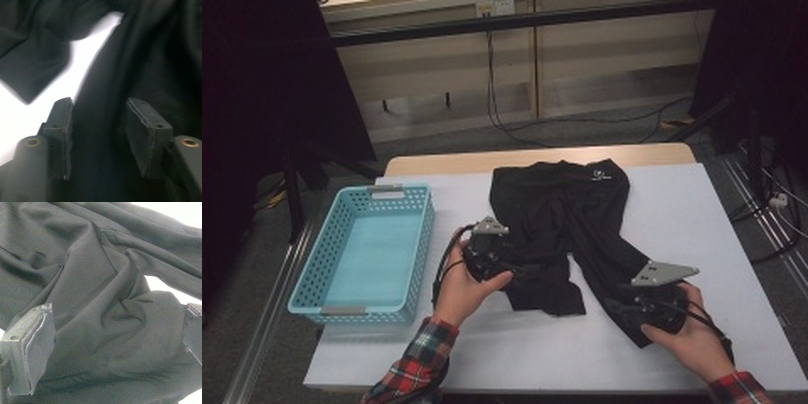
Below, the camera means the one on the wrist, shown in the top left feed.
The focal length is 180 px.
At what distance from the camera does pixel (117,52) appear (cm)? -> Approximately 14.9 cm
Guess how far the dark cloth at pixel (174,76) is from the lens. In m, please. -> Approximately 0.135 m
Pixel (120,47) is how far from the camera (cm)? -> Approximately 15.3 cm
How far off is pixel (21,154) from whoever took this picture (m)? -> Approximately 0.060 m
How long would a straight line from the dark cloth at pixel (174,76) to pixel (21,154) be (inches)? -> Approximately 4.5 in
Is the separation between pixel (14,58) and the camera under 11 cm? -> No
